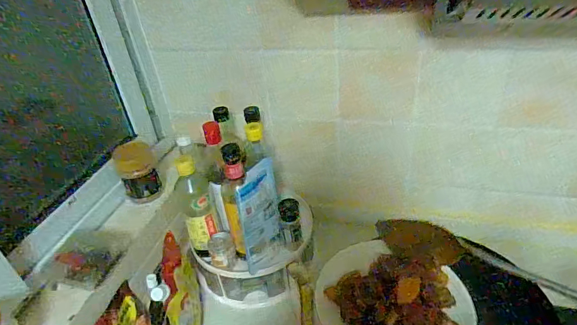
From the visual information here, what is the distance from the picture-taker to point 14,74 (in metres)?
0.594

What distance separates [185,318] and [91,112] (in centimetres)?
41.4

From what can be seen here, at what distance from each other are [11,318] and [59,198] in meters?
0.199

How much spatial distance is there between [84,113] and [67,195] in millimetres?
152

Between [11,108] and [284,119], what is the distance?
19.05 inches

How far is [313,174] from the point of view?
862 millimetres

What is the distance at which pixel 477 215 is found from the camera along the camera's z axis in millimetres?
846

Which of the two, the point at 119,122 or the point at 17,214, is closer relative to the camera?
the point at 17,214

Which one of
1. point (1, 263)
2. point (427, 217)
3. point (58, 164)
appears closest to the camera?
point (1, 263)

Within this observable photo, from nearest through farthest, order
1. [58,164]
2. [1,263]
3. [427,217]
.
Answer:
[1,263] < [58,164] < [427,217]

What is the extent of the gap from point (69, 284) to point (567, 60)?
91.3 centimetres

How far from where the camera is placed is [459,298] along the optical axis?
0.496 m

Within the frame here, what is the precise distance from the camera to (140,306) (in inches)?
27.43

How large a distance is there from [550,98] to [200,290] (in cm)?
77.1

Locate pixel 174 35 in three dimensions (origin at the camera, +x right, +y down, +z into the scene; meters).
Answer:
(-0.236, -0.263, 0.804)

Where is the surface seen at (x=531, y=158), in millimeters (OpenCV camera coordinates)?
(491, -8, 783)

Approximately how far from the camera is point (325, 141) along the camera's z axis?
84.1 centimetres

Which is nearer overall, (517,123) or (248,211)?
(248,211)

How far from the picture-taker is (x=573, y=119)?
728 millimetres

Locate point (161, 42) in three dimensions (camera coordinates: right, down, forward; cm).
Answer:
(-26.7, -25.2, 81.7)

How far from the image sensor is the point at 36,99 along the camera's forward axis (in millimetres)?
630

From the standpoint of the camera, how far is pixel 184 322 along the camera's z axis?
0.672 metres

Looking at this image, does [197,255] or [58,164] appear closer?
[58,164]
